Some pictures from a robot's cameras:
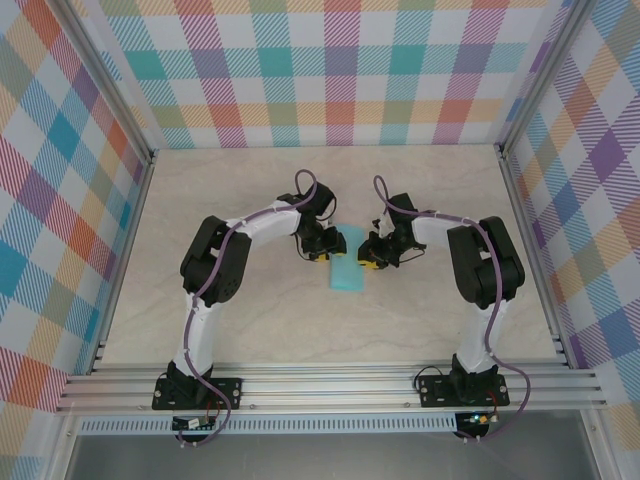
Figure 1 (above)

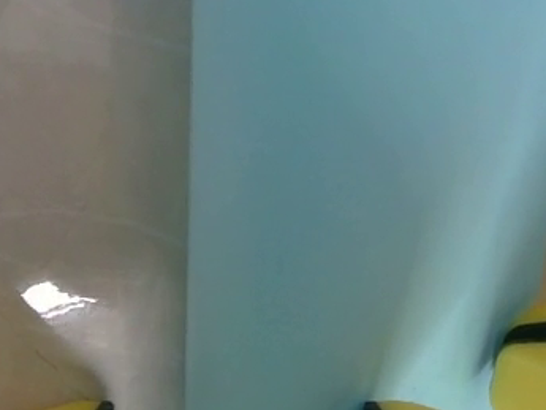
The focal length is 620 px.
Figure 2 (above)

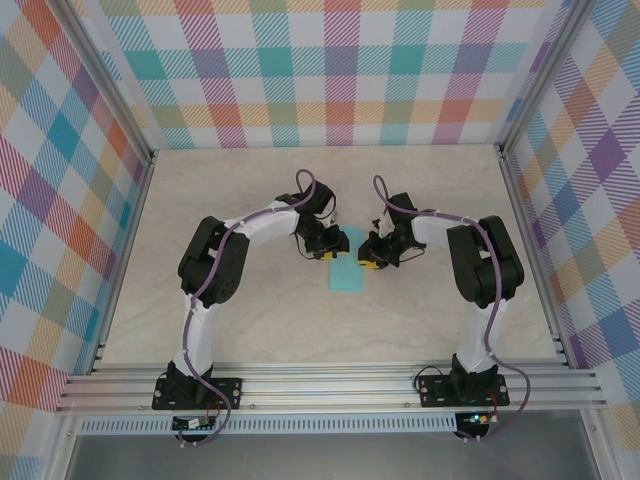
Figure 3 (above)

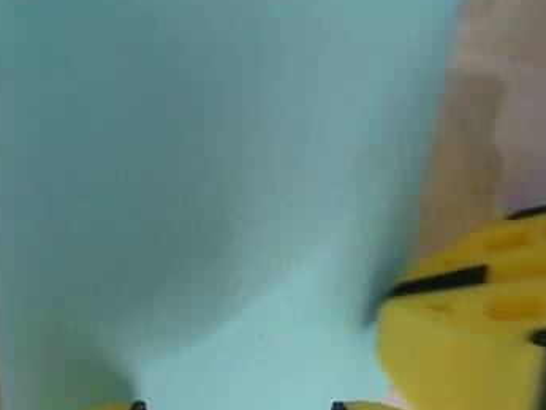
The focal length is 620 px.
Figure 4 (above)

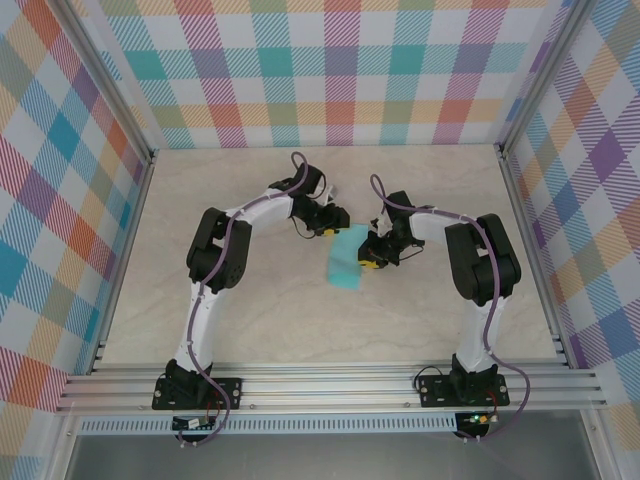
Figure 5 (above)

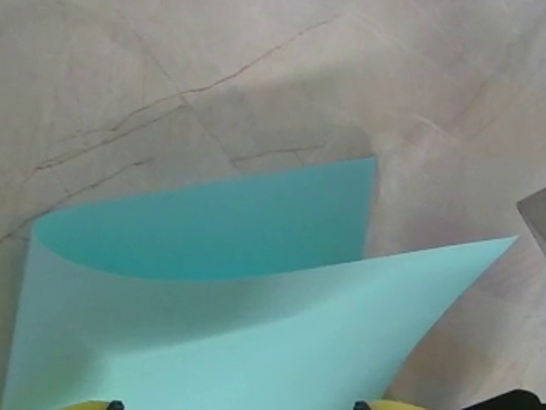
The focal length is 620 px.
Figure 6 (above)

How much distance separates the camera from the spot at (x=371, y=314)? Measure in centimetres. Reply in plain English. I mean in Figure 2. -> About 10.8 cm from the camera.
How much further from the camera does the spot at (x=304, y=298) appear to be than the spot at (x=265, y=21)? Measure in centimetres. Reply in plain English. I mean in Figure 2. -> It's 2.2 cm farther away.
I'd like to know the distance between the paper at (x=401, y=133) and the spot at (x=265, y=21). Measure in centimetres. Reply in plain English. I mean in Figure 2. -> About 3.0 cm.
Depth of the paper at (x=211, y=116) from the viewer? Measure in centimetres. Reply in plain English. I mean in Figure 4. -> It's 9.2 cm away.
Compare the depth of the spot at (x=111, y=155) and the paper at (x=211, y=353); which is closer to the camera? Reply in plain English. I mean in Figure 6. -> Going with the spot at (x=111, y=155).
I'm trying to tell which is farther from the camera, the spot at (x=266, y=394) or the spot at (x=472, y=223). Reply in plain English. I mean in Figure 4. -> The spot at (x=472, y=223) is further.
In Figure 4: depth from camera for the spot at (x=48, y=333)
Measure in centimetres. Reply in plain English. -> It's about 9.0 cm away.
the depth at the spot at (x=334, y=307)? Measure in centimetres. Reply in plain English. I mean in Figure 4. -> It's 13.0 cm away.
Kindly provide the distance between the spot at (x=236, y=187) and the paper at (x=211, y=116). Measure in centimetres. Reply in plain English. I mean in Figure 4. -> Estimated: 1.4 cm.
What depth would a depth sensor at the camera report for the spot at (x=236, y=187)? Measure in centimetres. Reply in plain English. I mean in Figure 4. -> I'd estimate 10.1 cm.
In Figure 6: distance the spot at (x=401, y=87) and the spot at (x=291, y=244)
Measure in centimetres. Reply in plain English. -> approx 5.0 cm
